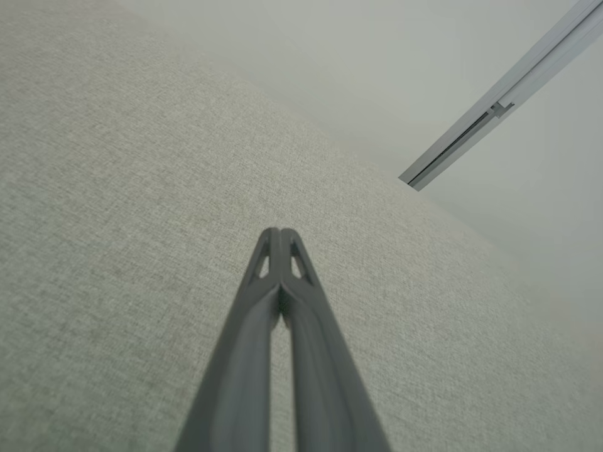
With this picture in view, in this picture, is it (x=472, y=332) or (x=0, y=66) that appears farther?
(x=472, y=332)

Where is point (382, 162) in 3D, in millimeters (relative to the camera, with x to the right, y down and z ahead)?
(189, -148, 718)

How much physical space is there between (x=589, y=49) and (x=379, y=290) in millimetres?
648

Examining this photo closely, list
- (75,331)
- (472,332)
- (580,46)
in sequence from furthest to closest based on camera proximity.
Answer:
(580,46), (472,332), (75,331)

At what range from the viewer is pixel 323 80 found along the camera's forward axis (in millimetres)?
625

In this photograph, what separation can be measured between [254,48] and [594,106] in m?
0.669

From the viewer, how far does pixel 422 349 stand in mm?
213

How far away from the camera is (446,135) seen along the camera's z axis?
659 mm

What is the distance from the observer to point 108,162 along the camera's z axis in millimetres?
174

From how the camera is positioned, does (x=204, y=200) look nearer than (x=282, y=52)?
Yes

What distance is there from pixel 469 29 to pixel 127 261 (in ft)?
2.168

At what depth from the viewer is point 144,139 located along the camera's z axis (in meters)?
0.200

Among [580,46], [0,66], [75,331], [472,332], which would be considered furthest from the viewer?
[580,46]

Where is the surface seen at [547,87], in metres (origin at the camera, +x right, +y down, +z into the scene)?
(0.464, -0.261, 0.569)

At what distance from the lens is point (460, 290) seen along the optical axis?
0.287 metres

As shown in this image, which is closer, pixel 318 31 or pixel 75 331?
pixel 75 331

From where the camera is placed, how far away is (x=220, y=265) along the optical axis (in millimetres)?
171

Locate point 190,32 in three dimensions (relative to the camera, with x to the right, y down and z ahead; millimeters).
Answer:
(-228, -400, 603)

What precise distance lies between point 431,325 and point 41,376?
23.1 centimetres

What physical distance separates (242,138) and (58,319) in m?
0.188

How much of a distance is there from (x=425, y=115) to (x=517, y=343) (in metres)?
0.491

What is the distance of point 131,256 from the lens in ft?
0.487

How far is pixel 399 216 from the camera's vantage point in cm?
32.1
